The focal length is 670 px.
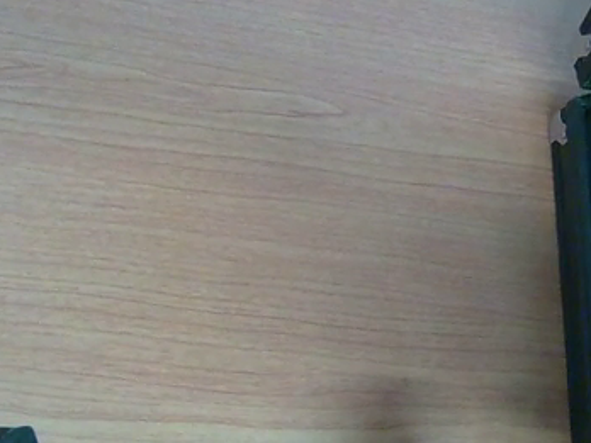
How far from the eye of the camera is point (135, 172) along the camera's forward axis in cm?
34.5

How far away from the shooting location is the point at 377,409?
1.072 ft

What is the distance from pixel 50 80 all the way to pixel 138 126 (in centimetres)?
5.1

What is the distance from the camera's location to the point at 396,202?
1.163 ft

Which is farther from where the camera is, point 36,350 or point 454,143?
point 454,143

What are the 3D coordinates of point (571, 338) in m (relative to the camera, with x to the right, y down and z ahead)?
(0.143, 0.061, 0.334)

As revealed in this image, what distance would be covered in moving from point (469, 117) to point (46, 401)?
0.26 m

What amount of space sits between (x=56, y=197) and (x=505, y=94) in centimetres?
25.0

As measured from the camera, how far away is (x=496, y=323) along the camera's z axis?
34.3 cm

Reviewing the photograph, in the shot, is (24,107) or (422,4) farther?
(422,4)

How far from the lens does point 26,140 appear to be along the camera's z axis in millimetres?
343

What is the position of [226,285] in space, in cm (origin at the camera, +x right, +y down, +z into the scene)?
(-3.4, 3.2, 33.5)

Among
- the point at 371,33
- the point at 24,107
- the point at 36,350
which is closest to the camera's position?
the point at 36,350

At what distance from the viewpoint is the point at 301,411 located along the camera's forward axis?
0.32m

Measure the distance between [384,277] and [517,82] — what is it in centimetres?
14.3

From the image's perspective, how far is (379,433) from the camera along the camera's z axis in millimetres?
324

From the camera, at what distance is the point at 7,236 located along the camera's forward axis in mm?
330

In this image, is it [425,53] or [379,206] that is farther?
[425,53]

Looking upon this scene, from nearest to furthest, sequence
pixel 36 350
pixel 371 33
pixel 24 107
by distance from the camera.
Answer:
pixel 36 350 → pixel 24 107 → pixel 371 33

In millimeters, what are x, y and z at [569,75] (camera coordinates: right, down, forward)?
(163, -87, 384)

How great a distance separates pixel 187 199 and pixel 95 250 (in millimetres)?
51

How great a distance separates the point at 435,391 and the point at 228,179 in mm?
152

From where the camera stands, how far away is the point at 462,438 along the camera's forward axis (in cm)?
32.7
